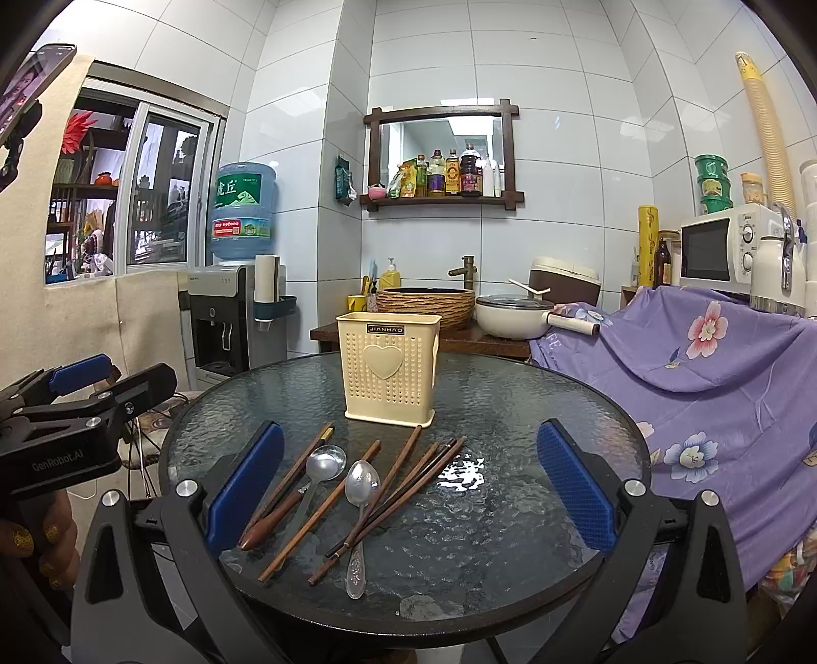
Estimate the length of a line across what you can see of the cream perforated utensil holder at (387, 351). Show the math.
Physical span ≈ 13.4 cm
Edge pixels: (342, 367), (435, 371)
Span in pixels = sqrt((435 - 342)^2 + (371 - 367)^2) = 93 px
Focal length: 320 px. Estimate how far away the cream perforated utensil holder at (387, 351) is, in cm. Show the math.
Depth = focal length * physical span / span in pixels = 320 * 13.4 / 93 = 46.1 cm
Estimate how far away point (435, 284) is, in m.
1.470
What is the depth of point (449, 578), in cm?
18.5
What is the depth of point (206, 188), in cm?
108.2
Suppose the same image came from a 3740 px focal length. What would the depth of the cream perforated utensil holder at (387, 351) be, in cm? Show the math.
Depth = focal length * physical span / span in pixels = 3740 * 13.4 / 93 = 538.9 cm
